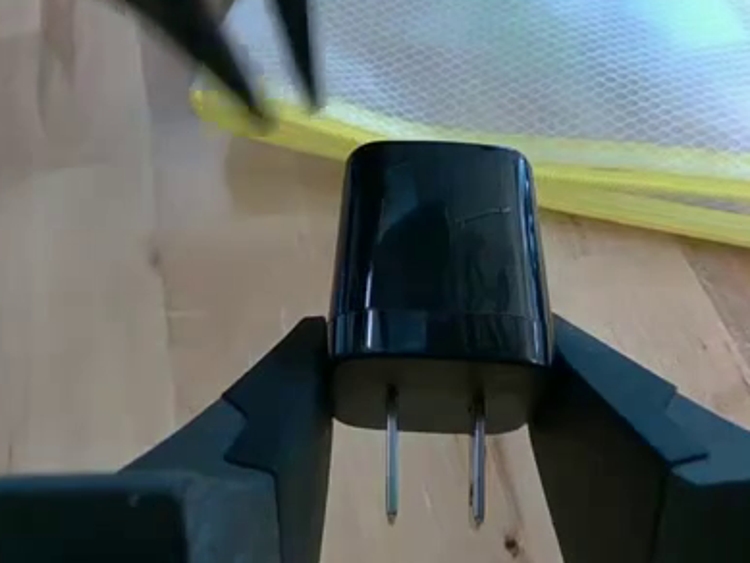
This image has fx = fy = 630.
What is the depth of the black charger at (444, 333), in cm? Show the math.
Real size: about 3.0 cm
Edges: (330, 333), (550, 333)
Size in pixels = 550 - 330 = 220 px
Distance from the camera = focal length * real size / size in pixels = 630 * 3.0 / 220 = 8.6 cm
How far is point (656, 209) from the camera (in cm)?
21.9
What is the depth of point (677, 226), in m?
0.220
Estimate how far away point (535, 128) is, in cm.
23.3
